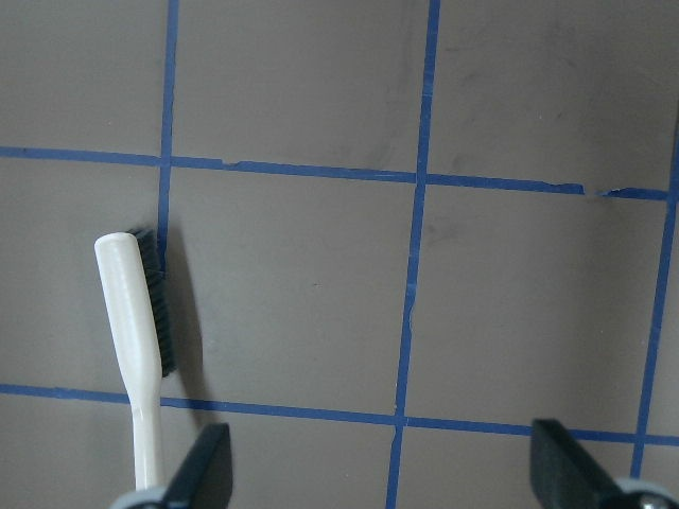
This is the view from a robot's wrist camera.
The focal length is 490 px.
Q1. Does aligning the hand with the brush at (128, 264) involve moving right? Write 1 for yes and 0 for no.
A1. 0

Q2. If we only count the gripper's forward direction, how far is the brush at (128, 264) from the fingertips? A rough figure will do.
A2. 27 cm

